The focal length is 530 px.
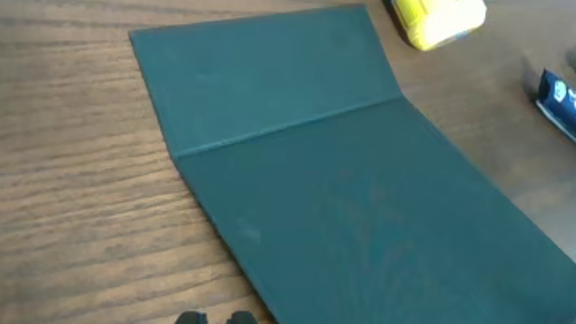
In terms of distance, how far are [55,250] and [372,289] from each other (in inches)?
6.17

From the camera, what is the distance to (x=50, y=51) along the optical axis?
0.263 m

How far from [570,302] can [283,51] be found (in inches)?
8.80

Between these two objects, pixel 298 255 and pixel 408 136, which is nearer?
pixel 298 255

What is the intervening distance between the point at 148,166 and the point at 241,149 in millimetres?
57

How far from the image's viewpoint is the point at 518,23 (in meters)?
0.547

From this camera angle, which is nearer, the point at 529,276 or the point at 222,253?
the point at 222,253

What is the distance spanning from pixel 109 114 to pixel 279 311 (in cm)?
13.4

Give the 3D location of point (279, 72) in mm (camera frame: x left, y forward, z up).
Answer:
(7, 349, 59)

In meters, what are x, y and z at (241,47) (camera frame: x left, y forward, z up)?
(0.030, 0.337, 0.074)

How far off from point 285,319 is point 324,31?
0.219 meters

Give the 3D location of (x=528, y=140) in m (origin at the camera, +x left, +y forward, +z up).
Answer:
(-0.208, 0.495, 0.020)

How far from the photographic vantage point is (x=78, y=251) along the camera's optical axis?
0.245m

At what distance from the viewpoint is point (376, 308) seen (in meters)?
0.265

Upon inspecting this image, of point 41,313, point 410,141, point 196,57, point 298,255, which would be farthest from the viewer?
point 410,141

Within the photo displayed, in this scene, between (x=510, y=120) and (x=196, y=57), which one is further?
(x=510, y=120)

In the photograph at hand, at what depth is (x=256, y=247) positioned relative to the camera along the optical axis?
266mm

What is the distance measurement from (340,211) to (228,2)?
0.155 m

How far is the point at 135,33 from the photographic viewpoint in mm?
295

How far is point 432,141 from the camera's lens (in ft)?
1.246

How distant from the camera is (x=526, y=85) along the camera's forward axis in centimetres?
52.1

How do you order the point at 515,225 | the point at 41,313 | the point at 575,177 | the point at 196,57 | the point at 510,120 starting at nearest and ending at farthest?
1. the point at 41,313
2. the point at 196,57
3. the point at 515,225
4. the point at 510,120
5. the point at 575,177

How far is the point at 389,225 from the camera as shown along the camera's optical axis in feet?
1.007
